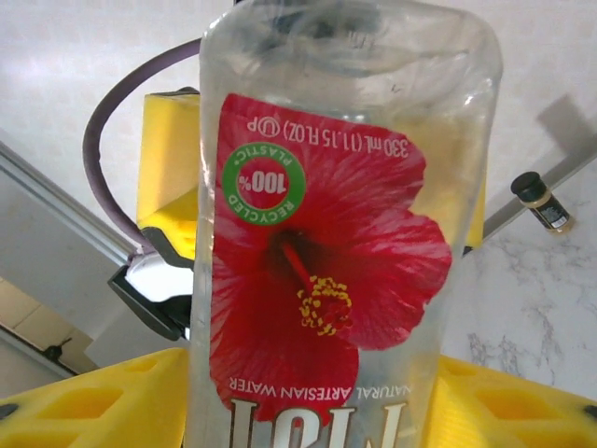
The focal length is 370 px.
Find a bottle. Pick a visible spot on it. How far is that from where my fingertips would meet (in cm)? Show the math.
Where the fingertips would meet: pixel (300, 368), depth ≈ 9.3 cm
Bottle: pixel (529, 187), depth ≈ 51.3 cm
Forward = object depth - fingertip depth = 51.3 - 9.3 = 42.0 cm
Right of the fingertips ≈ 32.5 cm
Down from the fingertips ≈ -9.2 cm
Distance = sqrt(forward^2 + right^2 + down^2) = sqrt(42.0^2 + 32.5^2 + (-9.2)^2) = 53.9 cm
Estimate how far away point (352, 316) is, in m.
0.067
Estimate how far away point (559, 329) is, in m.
0.451
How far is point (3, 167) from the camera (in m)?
0.807
